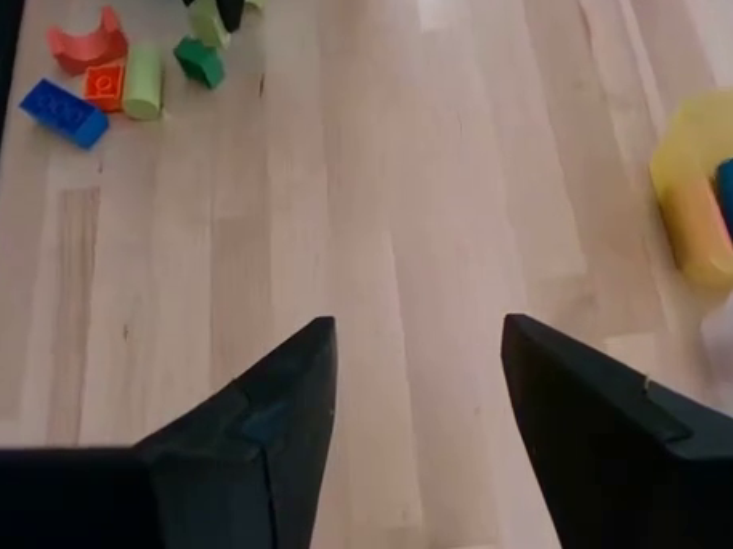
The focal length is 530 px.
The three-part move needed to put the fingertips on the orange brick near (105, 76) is 0.23 m left, 0.05 m up and 0.36 m forward.
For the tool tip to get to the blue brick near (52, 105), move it 0.27 m left, 0.03 m up and 0.35 m forward.
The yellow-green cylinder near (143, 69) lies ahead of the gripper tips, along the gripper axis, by 0.37 m.
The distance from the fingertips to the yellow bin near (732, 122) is 0.40 m.
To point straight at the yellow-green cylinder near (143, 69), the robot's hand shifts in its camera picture up.
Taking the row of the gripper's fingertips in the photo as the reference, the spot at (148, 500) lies below it.
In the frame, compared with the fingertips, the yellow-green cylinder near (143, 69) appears higher.
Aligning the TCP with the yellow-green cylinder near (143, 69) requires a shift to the left.
